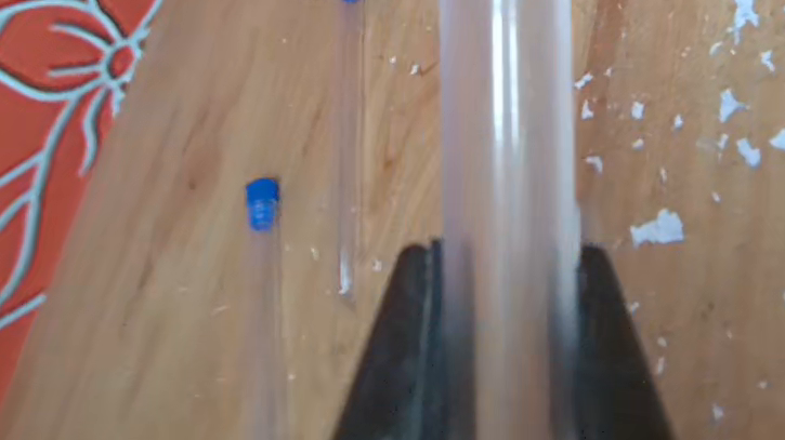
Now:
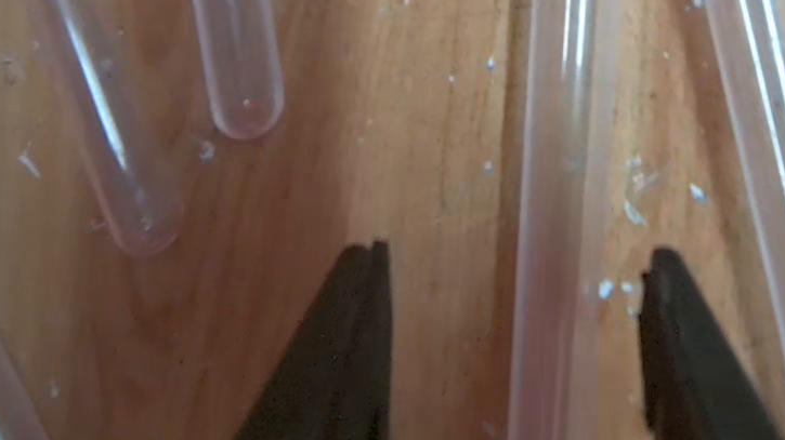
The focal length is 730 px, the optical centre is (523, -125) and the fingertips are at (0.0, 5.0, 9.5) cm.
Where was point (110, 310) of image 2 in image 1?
[321, 338]
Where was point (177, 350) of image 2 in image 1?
[339, 370]
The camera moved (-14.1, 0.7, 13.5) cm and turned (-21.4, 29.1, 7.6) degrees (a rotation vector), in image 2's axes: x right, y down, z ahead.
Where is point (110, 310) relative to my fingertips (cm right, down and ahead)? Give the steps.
Match in image 1: (321, 338)
Lens distortion: small, but non-square pixels can throw off triangulation
Depth by eye ≈ 15.7 cm
Right of the camera ≈ -8.9 cm
Down from the camera ≈ 8.8 cm
Offset = (right, down, depth) - fingertips = (-8.9, 8.8, 15.7) - (0.0, 5.0, 9.5) = (-8.9, 3.8, 6.2) cm
If I closed now, would that point be between the fingertips? no
